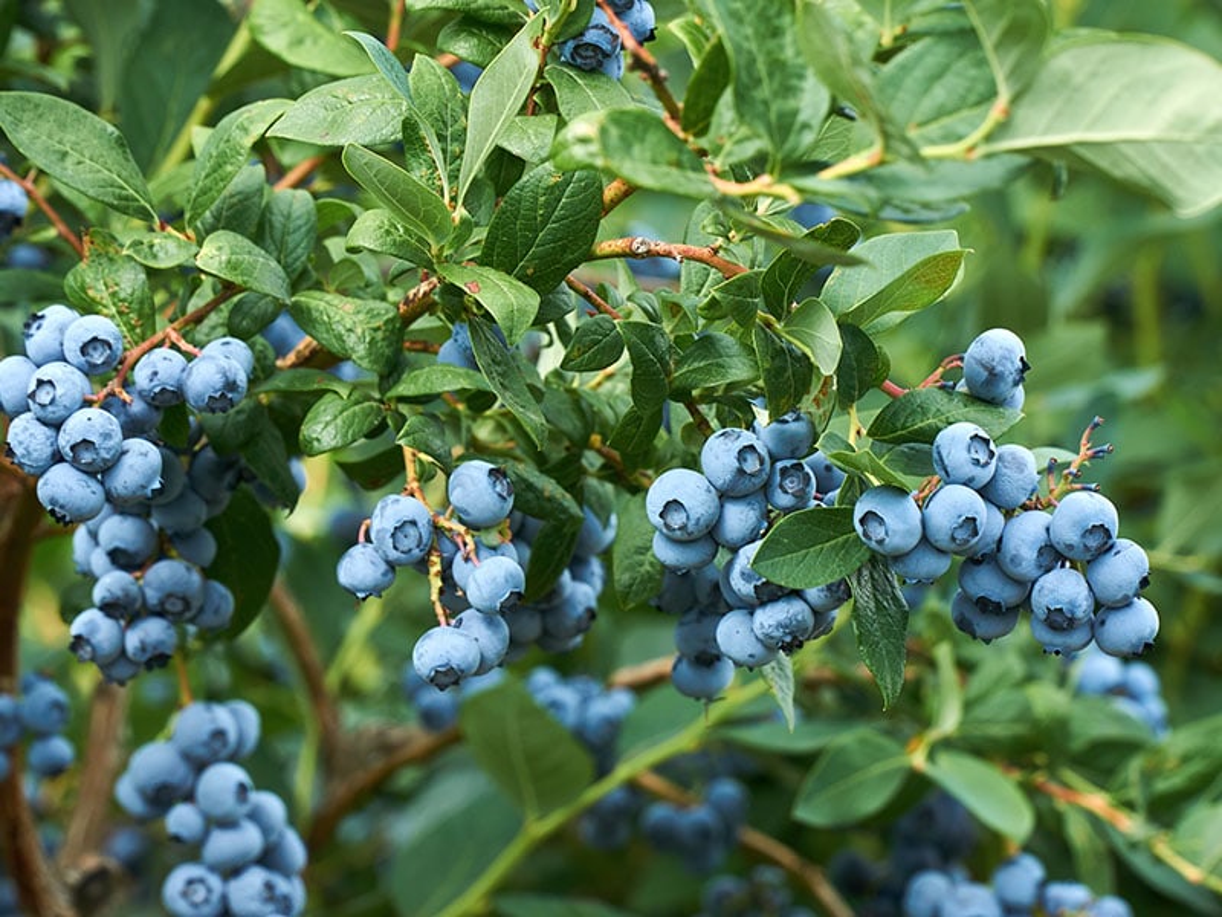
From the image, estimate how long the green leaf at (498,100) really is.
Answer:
It's about 4.3 cm long.
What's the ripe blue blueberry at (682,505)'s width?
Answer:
I'd estimate 1.6 cm.
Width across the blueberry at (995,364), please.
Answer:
I'd put it at 1.6 cm.
